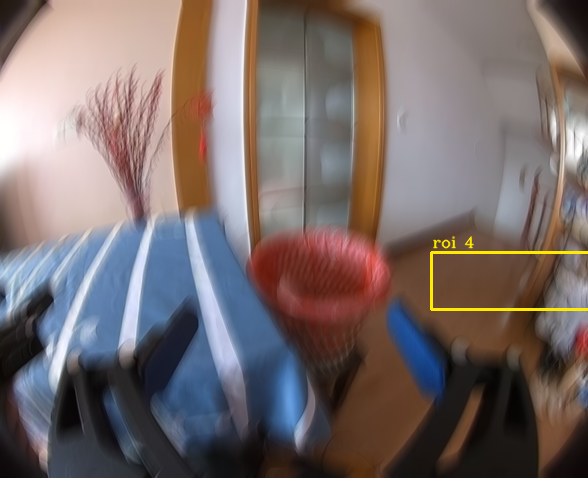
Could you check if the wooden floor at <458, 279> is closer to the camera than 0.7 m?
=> No.
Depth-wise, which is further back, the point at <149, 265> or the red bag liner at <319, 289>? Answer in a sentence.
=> That would be the red bag liner at <319, 289>.
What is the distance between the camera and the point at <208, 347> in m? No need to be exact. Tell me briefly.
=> Depth: 0.23 m.
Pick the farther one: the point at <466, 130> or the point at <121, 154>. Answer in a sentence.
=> The point at <466, 130> is deeper.
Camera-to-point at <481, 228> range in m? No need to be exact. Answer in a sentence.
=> I'd say 2.70 m.
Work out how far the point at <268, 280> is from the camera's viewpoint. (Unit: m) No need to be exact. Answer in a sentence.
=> The camera is 0.48 m from the point at <268, 280>.
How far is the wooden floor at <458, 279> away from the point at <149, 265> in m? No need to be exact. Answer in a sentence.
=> They're about 2.10 m apart.
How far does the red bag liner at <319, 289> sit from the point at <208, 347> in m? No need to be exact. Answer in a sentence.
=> I get 0.41 m.
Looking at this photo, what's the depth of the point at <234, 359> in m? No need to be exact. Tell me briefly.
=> Roughly 0.22 m from the viewpoint.
